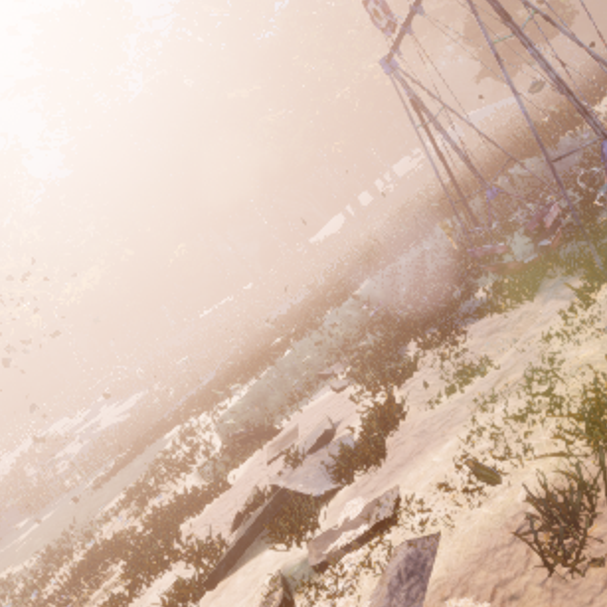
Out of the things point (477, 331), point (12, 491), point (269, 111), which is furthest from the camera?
point (269, 111)

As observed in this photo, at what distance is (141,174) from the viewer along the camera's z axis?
2614 inches

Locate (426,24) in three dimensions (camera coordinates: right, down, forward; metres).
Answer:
(9.93, -22.63, 48.24)

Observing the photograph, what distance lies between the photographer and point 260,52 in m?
60.5

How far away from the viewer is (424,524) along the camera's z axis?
794cm

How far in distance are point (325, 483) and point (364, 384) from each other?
15.3ft

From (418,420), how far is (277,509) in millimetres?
2743

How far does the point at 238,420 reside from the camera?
2096 cm

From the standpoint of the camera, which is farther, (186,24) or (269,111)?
(269,111)

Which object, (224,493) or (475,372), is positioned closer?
(475,372)

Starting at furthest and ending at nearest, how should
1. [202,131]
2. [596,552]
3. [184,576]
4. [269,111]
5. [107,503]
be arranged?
[269,111]
[202,131]
[107,503]
[184,576]
[596,552]

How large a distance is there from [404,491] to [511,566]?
9.94 feet

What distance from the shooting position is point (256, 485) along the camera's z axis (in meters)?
14.3

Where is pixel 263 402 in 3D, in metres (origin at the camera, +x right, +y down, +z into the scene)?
(-1.29, 3.08, 21.60)

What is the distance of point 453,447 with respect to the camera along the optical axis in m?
9.17

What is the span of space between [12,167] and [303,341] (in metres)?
54.6

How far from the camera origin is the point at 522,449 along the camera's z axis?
775cm

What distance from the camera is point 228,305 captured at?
72578mm

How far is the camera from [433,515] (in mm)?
7979

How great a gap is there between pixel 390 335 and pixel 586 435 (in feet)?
39.5

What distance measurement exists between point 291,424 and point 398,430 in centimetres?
691

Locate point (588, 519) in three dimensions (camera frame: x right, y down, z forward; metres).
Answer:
(2.35, 1.72, 5.53)
